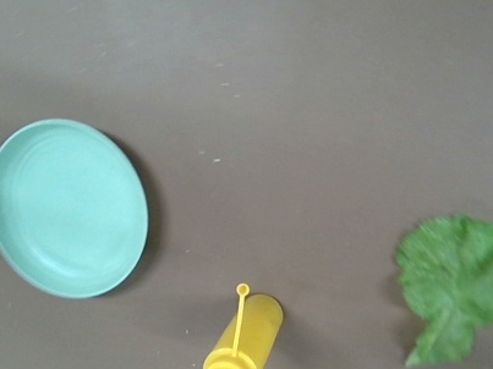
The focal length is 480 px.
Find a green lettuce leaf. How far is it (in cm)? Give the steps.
Pixel: (460, 279)
Endpoints: (453, 215), (468, 355)
Apparent size = sqrt((468 - 453)^2 + (355 - 215)^2) = 141 px
Actual size: about 14.7 cm
Distance from the camera = focal length * actual size / apparent size = 480 * 14.7 / 141 = 50.0 cm
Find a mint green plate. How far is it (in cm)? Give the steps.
Pixel: (65, 199)
Endpoints: (66, 120), (66, 297)
Apparent size = 297 - 120 = 177 px
Actual size: about 20.1 cm
Distance from the camera = focal length * actual size / apparent size = 480 * 20.1 / 177 = 54.5 cm
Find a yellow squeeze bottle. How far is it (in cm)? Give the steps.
Pixel: (234, 364)
Endpoints: (219, 341), (265, 361)
Apparent size = sqrt((265 - 219)^2 + (361 - 341)^2) = 50 px
Actual size: about 4.3 cm
Distance from the camera = focal length * actual size / apparent size = 480 * 4.3 / 50 = 41.3 cm
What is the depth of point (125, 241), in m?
0.534
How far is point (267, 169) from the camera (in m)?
0.490
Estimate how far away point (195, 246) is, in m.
0.527
